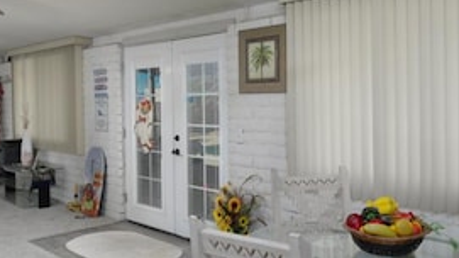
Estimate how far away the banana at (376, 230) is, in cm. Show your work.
Edge pixels: (360, 228), (397, 234)
Actual size ≈ 14.4 cm
Size in pixels = √((397 - 360)² + (234 - 228)²) = 37 px
Focal length ≈ 470 px
Depth = focal length × actual size / size in pixels = 470 × 14.4 / 37 = 182.9 cm
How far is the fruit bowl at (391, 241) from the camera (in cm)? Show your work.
Edge pixels: (348, 233), (426, 234)
Actual size ≈ 30.4 cm
Size in pixels = √((426 - 348)² + (234 - 233)²) = 78 px
Depth = focal length × actual size / size in pixels = 470 × 30.4 / 78 = 183.2 cm
